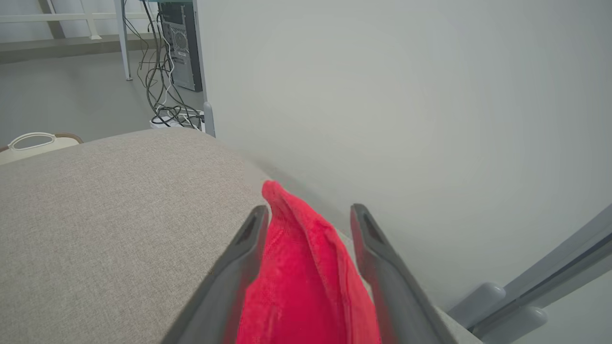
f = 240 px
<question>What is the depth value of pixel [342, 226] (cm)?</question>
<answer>60.6 cm</answer>
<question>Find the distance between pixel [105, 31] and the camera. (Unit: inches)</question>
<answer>61.2 in</answer>
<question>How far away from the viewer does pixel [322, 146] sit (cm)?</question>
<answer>55.8 cm</answer>
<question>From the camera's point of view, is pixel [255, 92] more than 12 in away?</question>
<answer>yes</answer>
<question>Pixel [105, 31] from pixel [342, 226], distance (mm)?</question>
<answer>2060 mm</answer>
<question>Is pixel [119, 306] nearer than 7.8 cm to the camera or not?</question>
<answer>no</answer>
